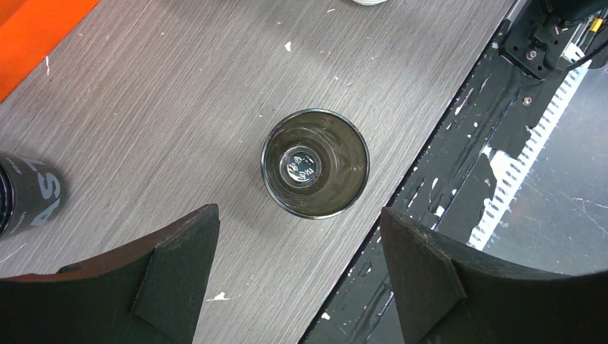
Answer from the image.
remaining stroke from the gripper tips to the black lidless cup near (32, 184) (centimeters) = 7
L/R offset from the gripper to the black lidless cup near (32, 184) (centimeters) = 21 to the left
